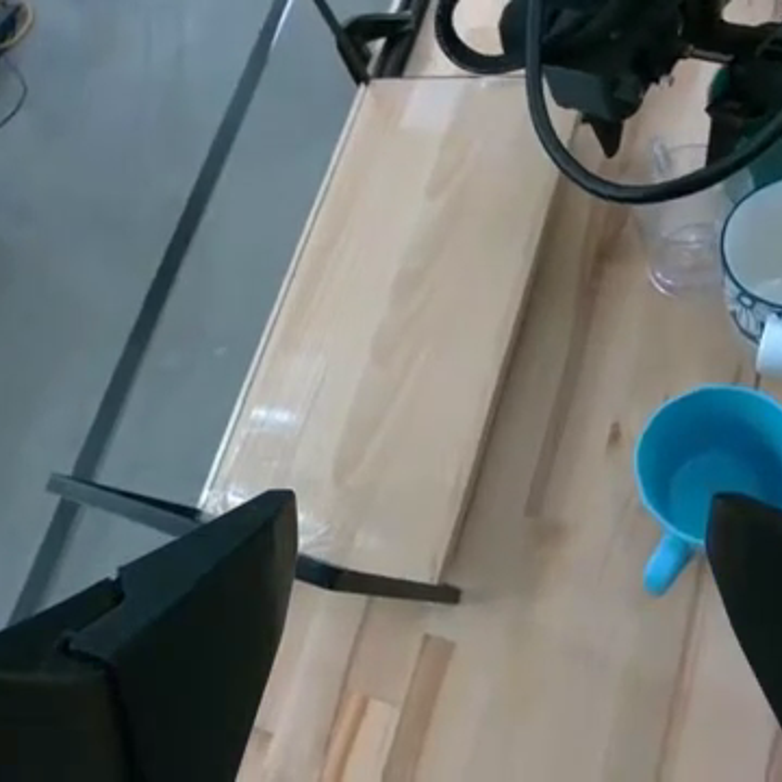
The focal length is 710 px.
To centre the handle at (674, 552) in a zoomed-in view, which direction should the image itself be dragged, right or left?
left

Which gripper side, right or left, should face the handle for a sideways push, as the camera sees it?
right

